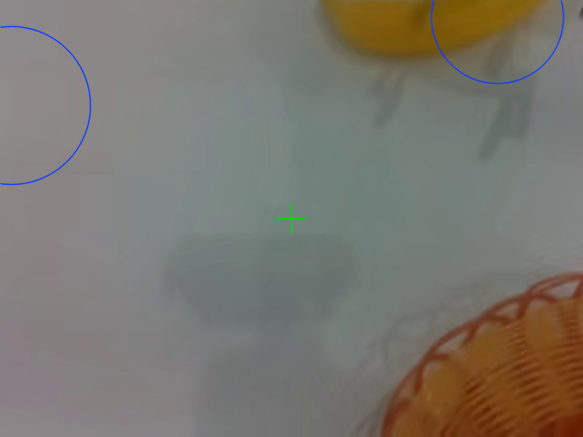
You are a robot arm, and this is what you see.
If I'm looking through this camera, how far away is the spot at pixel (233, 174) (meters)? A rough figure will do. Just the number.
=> 0.37
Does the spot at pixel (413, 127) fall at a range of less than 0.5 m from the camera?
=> Yes
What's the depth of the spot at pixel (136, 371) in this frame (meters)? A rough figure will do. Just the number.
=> 0.31
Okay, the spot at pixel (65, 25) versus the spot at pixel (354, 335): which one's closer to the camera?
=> spot at pixel (354, 335)
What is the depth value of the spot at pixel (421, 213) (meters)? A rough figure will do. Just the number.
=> 0.34
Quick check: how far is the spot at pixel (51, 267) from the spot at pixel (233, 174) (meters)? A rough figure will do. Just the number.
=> 0.13
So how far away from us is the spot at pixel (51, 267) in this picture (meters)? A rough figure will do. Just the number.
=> 0.35
